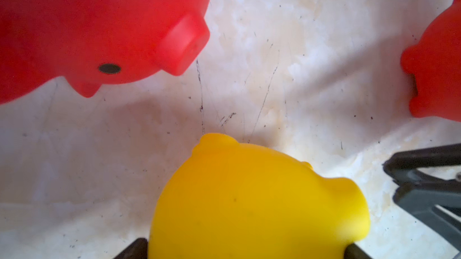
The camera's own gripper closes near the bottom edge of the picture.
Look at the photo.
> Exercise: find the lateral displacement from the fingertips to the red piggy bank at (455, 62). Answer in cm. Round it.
19cm to the right.
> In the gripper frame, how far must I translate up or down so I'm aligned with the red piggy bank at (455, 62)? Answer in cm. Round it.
7cm up.
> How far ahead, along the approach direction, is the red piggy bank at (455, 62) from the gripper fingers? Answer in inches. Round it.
Around 5in.
